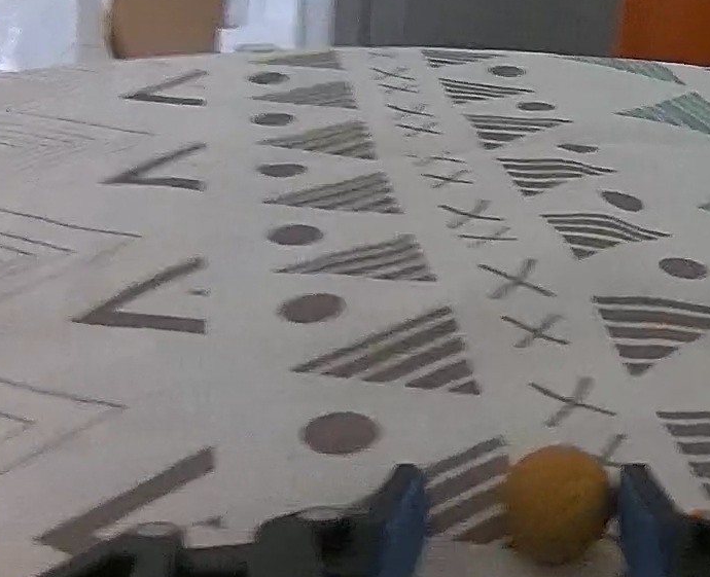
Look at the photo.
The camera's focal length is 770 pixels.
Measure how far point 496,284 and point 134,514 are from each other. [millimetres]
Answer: Roughly 131 millimetres
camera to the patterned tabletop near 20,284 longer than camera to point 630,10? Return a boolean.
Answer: False
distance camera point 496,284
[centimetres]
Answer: Roughly 23.8 centimetres
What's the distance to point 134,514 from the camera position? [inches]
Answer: Roughly 6.6 inches
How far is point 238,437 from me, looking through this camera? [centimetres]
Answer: Roughly 18.8 centimetres
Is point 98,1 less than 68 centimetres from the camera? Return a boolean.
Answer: False
